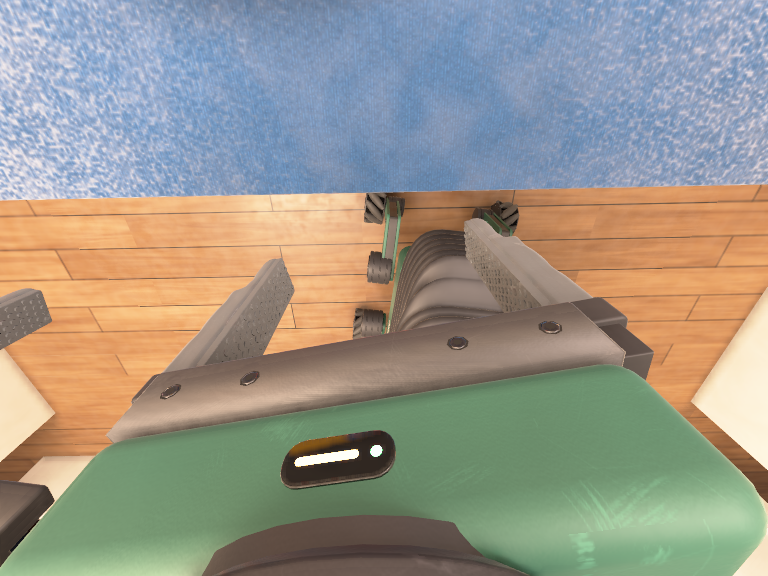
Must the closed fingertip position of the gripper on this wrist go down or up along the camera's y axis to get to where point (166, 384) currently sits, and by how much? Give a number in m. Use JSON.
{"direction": "down", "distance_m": 0.044}

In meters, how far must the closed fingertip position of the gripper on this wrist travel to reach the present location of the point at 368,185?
0.118

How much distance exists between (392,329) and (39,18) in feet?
2.223

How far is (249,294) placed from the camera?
0.144 meters

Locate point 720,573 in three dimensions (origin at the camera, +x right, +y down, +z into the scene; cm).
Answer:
(4.3, 3.7, 3.8)

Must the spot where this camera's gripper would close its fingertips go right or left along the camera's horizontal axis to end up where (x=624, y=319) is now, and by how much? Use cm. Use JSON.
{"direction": "right", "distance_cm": 6.9}

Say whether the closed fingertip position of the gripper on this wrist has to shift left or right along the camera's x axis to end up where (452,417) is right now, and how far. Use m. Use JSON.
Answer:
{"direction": "right", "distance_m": 0.017}

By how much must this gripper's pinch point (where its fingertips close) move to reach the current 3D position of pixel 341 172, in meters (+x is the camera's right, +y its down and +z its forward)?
(-0.033, -0.085, 0.085)

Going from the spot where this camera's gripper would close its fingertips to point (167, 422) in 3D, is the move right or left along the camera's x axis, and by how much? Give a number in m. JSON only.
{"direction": "left", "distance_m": 0.042}

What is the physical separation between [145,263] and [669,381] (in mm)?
2278

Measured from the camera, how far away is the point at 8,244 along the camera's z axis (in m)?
1.052

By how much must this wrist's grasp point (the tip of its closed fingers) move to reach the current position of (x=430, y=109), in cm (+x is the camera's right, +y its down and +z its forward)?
(4.4, -12.9, 6.2)

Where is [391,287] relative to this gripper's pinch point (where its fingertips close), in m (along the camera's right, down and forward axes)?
(0.034, 0.017, 0.959)

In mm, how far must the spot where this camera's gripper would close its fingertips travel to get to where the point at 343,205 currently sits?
860

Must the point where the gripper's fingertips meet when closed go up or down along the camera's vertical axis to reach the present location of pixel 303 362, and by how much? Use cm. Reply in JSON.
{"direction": "down", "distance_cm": 3.7}

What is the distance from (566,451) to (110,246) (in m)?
1.431

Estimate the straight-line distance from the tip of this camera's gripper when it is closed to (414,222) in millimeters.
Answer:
871

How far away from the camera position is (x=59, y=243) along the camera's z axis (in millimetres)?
1051

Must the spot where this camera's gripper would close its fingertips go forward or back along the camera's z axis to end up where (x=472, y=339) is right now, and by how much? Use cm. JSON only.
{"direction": "back", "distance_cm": 11.6}

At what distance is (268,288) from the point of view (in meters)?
0.156
